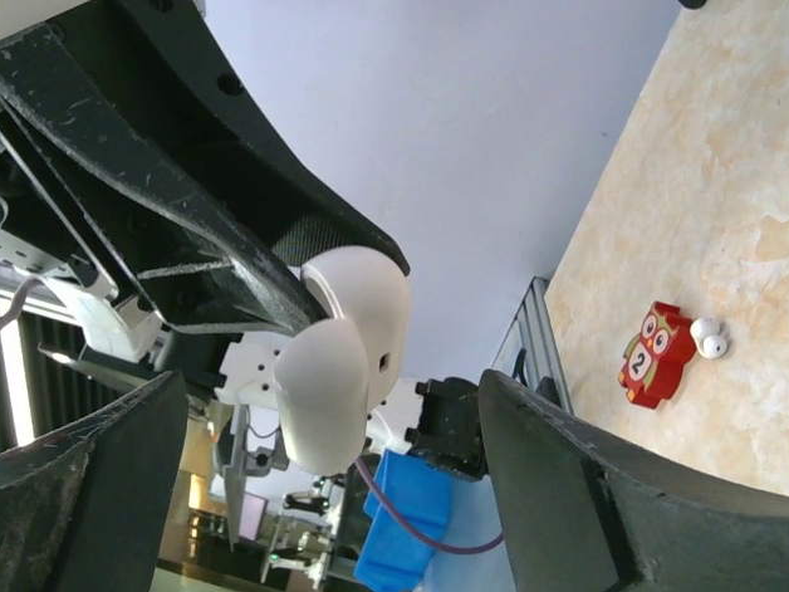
Question: Must the jaws be moved left so they line up with the tiny white earbud seen at (712,348)? (Y/N)
Answer: N

Question: Robot self-check: advance 10 in in gripper direction; still short of the tiny white earbud seen at (712,348)? (Y/N)
Answer: N

